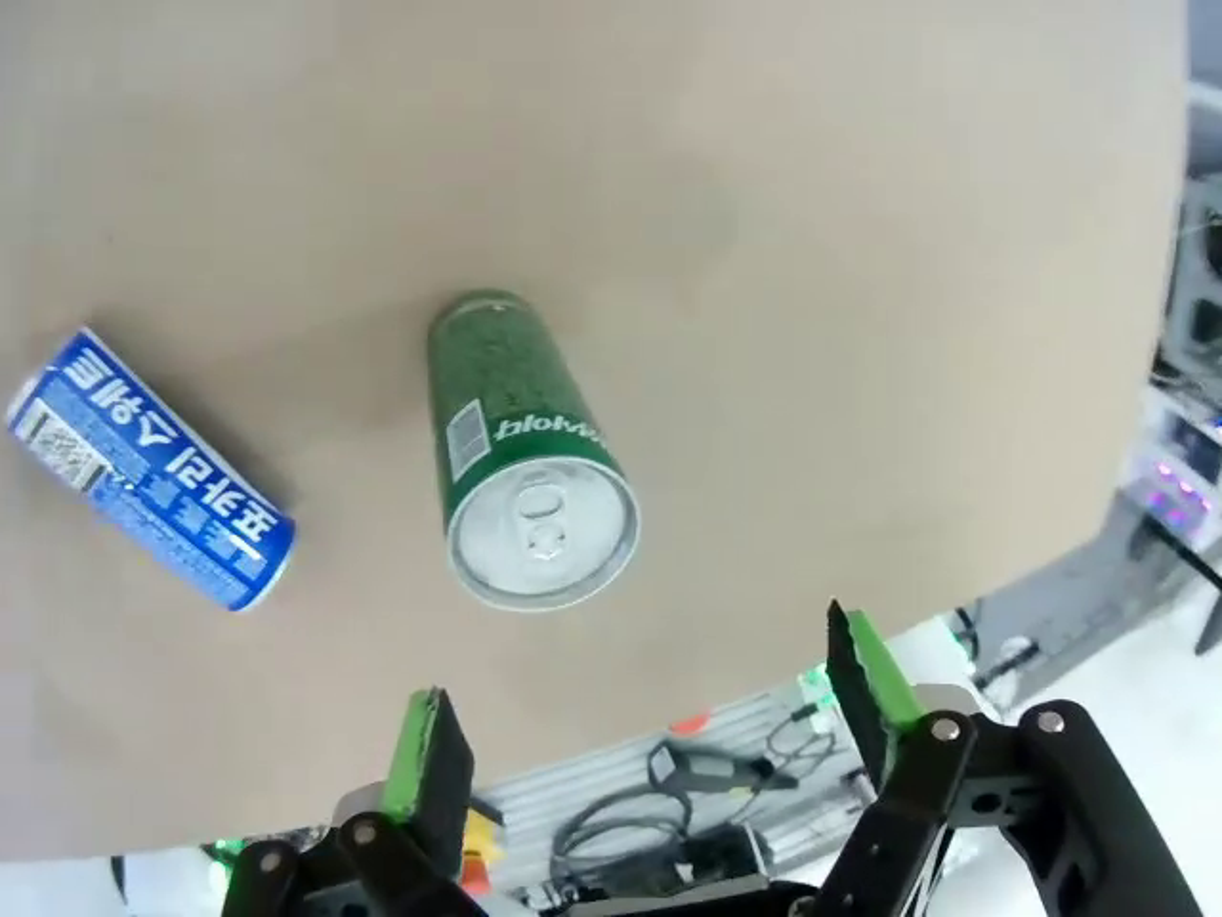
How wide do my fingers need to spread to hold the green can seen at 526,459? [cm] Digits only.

4.6

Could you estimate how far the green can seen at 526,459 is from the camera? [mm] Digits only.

168

